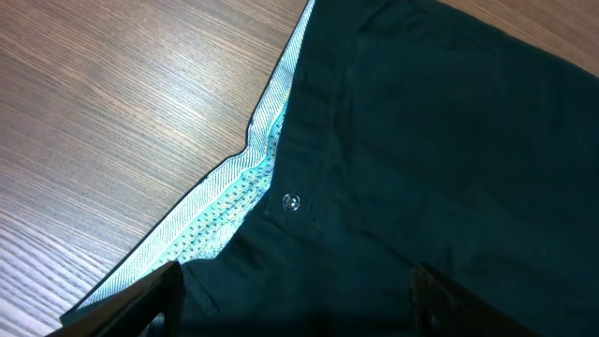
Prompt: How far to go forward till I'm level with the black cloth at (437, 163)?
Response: ~0.193 meters.

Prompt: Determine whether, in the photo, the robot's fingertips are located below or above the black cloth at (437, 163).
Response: Below.

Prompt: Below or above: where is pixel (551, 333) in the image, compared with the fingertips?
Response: Below.

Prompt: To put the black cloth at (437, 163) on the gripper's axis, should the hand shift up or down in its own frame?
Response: Down.

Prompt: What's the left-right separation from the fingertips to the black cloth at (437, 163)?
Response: 0.132 meters to the right.

